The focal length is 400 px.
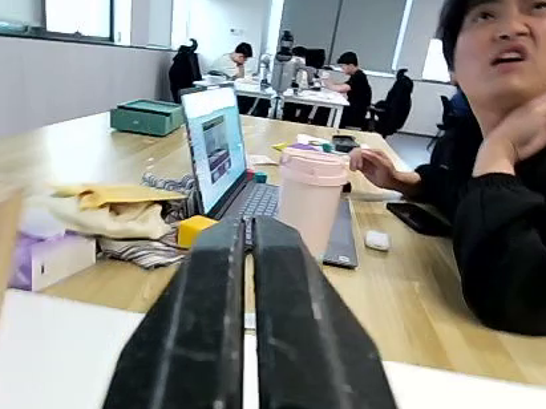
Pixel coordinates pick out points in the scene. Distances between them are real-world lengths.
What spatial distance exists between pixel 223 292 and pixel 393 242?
2.417 ft

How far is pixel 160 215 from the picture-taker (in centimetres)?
63.7

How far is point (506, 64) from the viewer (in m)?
0.68

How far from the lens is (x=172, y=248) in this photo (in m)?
0.58

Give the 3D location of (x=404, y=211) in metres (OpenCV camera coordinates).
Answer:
(0.289, 0.017, 0.920)

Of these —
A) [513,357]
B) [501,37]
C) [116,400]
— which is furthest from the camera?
[501,37]

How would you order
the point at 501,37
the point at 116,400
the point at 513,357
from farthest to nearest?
the point at 501,37
the point at 513,357
the point at 116,400

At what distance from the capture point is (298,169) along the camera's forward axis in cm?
51.3

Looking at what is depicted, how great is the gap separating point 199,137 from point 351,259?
32.9 cm

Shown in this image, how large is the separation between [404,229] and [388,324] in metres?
0.37

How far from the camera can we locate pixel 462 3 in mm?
731

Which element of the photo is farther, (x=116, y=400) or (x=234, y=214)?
(x=234, y=214)

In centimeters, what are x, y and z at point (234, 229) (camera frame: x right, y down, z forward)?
(-0.8, 0.5, 8.7)

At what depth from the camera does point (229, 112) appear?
0.91m

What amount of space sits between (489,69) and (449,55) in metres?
0.09

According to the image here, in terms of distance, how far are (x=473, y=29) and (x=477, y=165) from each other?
0.24 m

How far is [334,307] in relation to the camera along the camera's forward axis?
0.07 m

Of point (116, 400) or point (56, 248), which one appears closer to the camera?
point (116, 400)

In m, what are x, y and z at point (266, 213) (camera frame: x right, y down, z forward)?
(-0.014, 0.017, 0.812)

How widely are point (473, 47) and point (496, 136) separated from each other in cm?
15.9

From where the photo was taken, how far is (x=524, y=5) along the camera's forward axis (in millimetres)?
673

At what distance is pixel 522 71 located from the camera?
678 millimetres
